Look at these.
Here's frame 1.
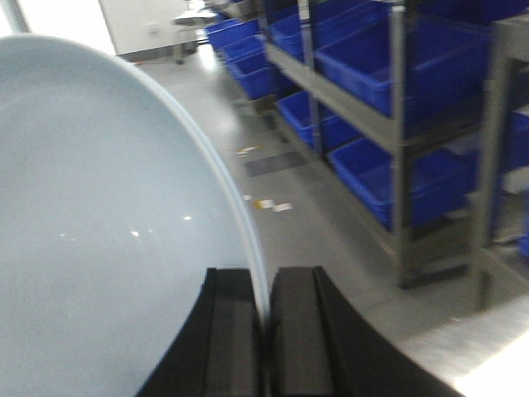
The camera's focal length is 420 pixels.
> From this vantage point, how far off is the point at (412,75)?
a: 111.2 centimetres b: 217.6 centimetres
a
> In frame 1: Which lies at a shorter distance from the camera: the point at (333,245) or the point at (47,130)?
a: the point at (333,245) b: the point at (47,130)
b
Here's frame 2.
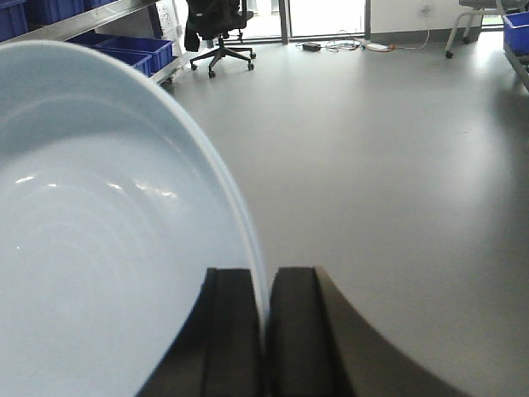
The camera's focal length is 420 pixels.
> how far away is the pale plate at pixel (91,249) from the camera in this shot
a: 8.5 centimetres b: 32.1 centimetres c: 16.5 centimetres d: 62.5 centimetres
c
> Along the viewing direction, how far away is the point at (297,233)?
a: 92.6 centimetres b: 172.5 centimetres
b
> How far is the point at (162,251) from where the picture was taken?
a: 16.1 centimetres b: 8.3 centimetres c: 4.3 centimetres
a
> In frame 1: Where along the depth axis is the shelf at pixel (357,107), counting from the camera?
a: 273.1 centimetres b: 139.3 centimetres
b
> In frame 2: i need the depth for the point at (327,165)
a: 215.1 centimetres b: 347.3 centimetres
a
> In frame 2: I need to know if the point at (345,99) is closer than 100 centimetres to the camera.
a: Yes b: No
b
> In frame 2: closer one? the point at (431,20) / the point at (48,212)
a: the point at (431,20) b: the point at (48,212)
b
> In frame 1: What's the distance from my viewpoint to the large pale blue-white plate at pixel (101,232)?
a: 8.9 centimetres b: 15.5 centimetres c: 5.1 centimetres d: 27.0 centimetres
b
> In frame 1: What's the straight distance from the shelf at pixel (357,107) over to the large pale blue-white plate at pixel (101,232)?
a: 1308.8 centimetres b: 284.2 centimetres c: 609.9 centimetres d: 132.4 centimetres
d
